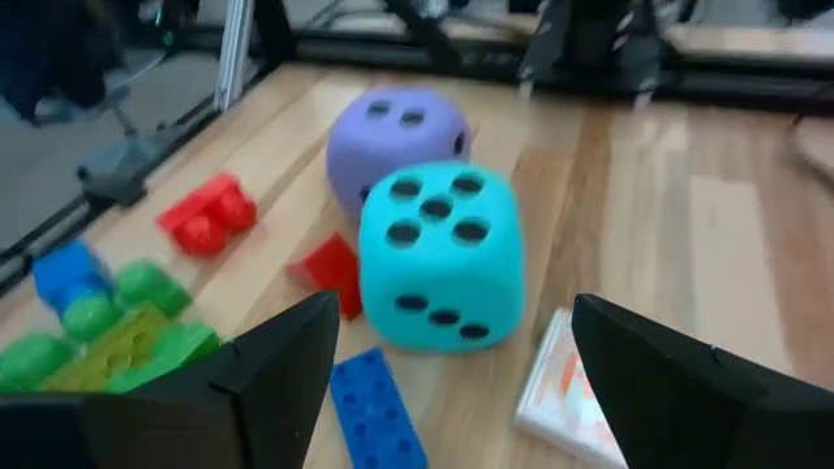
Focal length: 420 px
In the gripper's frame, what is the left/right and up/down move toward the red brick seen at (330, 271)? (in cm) Left: 6.4 centimeters; down: 5.8 centimeters
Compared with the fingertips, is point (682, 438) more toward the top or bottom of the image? Bottom
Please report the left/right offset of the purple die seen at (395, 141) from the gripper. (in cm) Left: 2.4 centimeters
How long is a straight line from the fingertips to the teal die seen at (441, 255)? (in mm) 88 millimeters
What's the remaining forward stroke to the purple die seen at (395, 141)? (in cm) 17.4 centimeters
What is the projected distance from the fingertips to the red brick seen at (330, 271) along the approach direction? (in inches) 5.7 inches
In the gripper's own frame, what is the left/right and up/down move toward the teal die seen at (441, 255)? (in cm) Right: 0.1 centimeters; down: 2.2 centimeters
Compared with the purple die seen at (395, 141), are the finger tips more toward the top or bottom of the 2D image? Bottom
